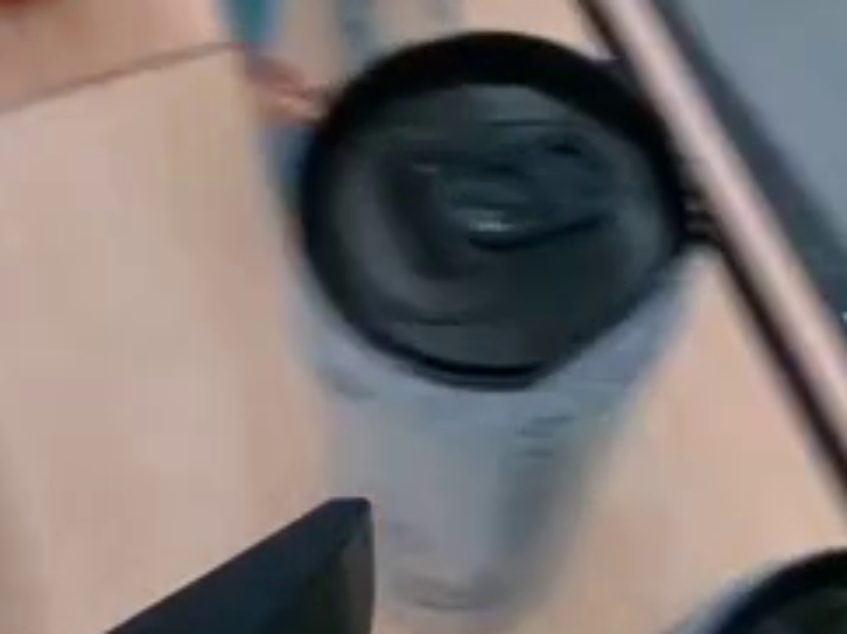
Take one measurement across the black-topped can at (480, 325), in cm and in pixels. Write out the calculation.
True span ~ 4.9 cm
Edge pixels: (315, 350), (681, 295)
Apparent span = sqrt((681 - 315)**2 + (350 - 295)**2) = 370 px
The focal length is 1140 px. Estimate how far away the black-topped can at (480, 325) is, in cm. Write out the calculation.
Depth = focal length * true span / apparent span = 1140 * 4.9 / 370 = 15.1 cm
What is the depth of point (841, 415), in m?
0.349
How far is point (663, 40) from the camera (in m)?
0.408
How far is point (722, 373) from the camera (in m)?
0.317
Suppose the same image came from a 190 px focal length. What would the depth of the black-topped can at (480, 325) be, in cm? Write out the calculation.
Depth = focal length * true span / apparent span = 190 * 4.9 / 370 = 2.5 cm
